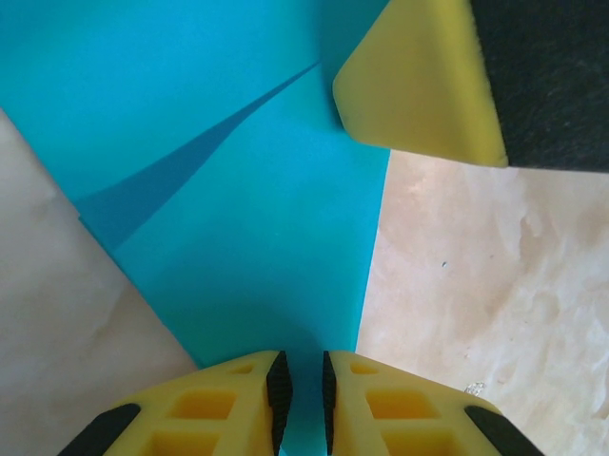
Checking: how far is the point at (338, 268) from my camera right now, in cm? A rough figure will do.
10 cm.
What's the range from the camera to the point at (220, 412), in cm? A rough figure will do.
7 cm.
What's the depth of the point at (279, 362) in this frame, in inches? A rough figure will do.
3 in.
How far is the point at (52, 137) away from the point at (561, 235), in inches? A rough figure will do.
6 in.
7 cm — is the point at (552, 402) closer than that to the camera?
No.
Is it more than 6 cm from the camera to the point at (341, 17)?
Yes.
